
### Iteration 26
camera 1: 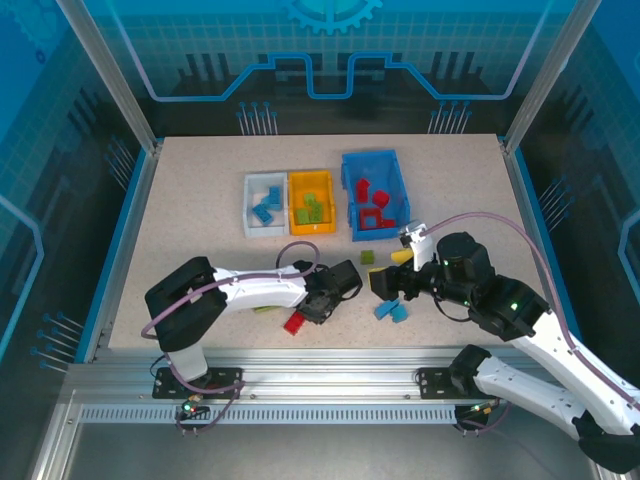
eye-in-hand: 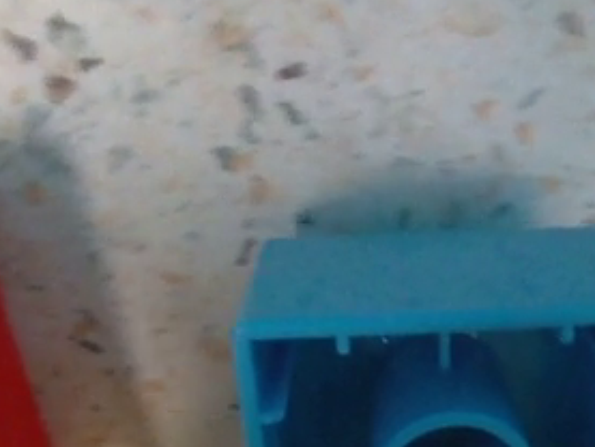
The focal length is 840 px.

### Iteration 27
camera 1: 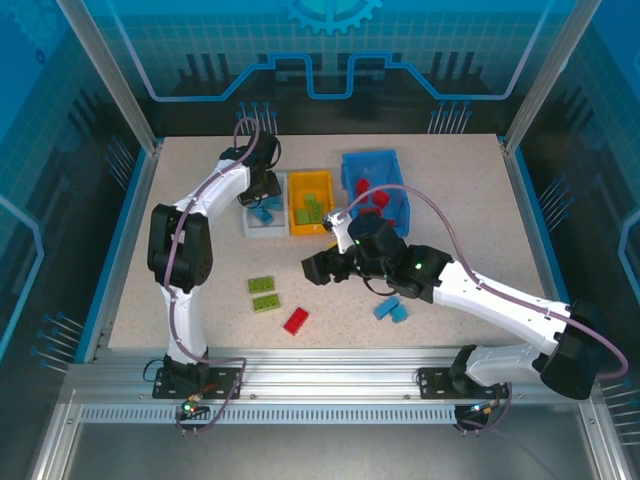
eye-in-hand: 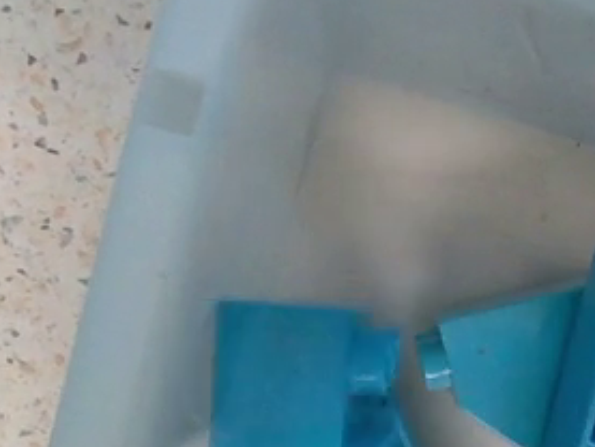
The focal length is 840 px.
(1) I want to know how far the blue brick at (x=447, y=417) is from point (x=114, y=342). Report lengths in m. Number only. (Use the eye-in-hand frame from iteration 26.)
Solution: 0.037
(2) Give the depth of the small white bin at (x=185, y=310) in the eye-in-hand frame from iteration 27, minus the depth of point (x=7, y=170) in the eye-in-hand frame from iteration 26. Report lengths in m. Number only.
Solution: 0.030
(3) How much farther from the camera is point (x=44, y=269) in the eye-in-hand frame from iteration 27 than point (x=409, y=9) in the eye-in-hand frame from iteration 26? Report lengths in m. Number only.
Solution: 0.108
